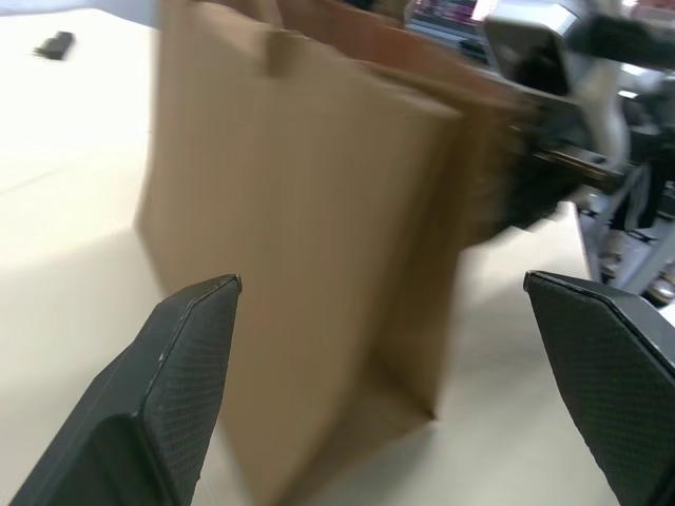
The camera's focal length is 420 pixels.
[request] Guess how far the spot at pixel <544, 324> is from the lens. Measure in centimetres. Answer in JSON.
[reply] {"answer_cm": 9.3}
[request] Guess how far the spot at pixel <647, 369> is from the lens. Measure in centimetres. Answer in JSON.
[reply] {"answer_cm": 6.2}
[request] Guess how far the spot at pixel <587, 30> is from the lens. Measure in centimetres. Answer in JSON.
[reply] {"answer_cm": 16.9}
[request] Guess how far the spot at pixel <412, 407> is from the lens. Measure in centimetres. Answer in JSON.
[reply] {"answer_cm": 19.1}
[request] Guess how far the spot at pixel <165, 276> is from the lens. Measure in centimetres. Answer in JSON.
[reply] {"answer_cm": 21.7}
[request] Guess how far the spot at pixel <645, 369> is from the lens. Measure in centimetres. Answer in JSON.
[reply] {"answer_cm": 6.3}
